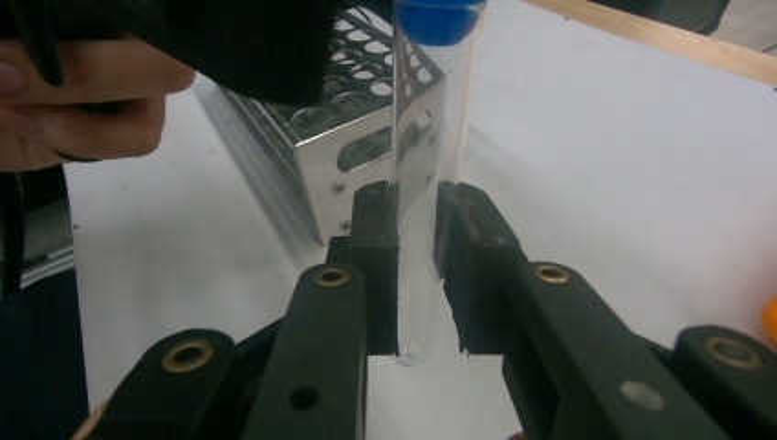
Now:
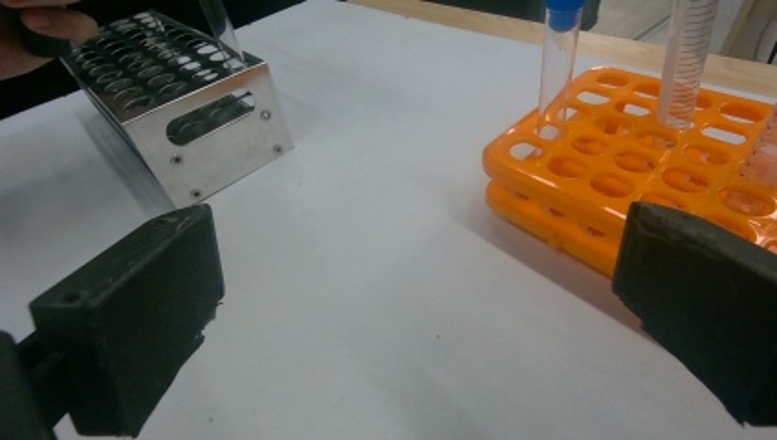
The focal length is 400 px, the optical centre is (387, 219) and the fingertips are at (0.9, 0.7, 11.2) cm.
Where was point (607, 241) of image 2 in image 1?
out of view
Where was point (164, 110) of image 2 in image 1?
[342, 131]
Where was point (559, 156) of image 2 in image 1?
out of view
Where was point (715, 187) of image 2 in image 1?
out of view
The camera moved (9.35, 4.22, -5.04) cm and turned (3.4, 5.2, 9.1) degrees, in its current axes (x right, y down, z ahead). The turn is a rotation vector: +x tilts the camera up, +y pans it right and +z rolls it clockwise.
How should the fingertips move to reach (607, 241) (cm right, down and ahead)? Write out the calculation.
Match in image 1: out of view, so can't triangulate
Depth by eye ≈ 18.5 cm
Right of the camera = (x - centre x) * depth / focal length = (607 - 387) * 18.5 / 400 = 10.2 cm
Down from the camera = (y - centre y) * depth / focal length = (241 - 219) * 18.5 / 400 = 1.0 cm
From the fingertips = (right, down, depth) - fingertips = (10.2, 1.0, 18.5) - (0.9, 0.7, 11.2) = (9.3, 0.3, 7.3) cm
Is that point where the fingertips would close? no
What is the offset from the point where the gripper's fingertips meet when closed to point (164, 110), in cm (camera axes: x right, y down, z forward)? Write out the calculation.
Match in image 1: (342, 131)
Lens distortion: small
Without the rotation = (342, 131) rotated by (-3.4, -5.2, -9.1) degrees = (294, 165)
Shift in x = 294 - 164 = 130 px
Pixels from centre = 294 - 387 = -93 px
Depth = (focal length * move right - pixels from centre * move ahead) / shift = (400 * 9.35 - (-93) * (-5.04)) / 130 = (3740 - 468.72) / 130 = 3271.28 / 130 = 25.2 cm
Right of the camera ≈ -14.2 cm
Down from the camera ≈ -6.9 cm
From the fingertips = (right, down, depth) - fingertips = (-14.2, -6.9, 25.2) - (0.9, 0.7, 11.2) = (-15.1, -7.6, 14.0) cm
Is that point where the fingertips would close? no
